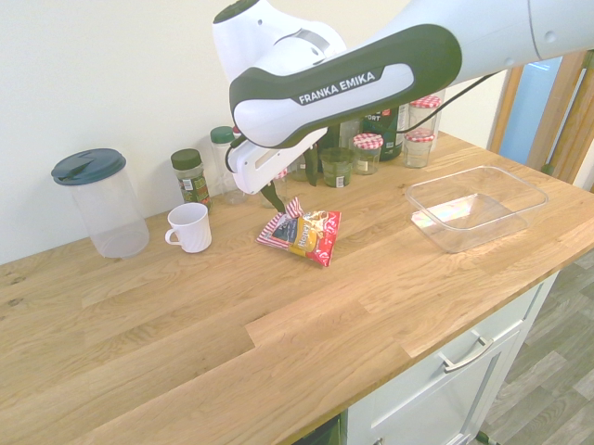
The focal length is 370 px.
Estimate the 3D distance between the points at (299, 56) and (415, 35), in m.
0.159
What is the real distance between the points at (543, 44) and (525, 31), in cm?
1.8
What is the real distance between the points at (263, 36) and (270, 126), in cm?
13.4
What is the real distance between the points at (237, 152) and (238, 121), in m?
0.140
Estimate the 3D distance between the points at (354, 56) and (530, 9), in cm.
13.2
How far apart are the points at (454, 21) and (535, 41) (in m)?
0.067
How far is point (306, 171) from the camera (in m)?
0.713
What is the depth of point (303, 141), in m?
0.636
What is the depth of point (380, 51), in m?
0.309
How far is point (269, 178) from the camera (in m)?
0.618
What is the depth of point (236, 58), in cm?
47.4
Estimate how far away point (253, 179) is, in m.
0.592
